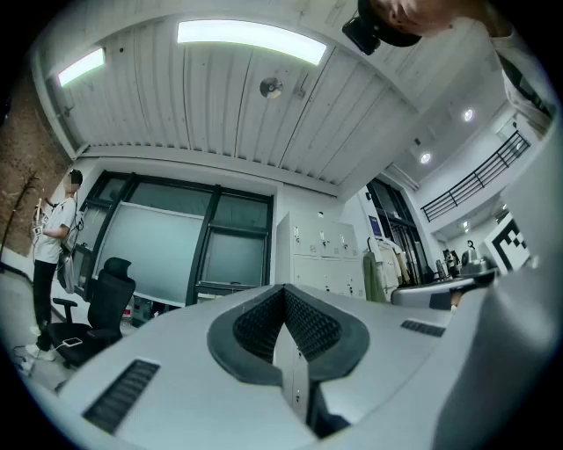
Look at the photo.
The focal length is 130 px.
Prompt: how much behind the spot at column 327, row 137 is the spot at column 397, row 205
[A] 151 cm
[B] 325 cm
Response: A

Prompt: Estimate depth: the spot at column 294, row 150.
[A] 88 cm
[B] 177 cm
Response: B

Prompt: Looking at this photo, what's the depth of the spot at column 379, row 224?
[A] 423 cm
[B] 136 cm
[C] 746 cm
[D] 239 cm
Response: D

